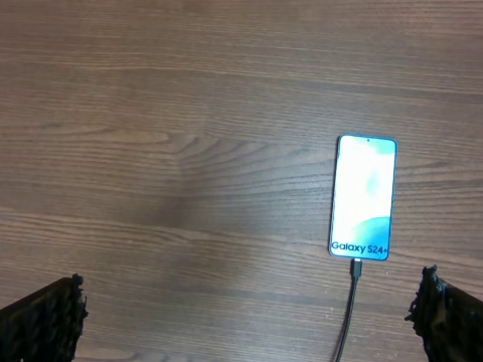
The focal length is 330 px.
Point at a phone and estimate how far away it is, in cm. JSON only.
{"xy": [366, 154], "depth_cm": 42.2}
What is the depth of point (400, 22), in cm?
44.4
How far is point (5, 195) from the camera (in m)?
0.432
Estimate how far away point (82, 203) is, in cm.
42.9
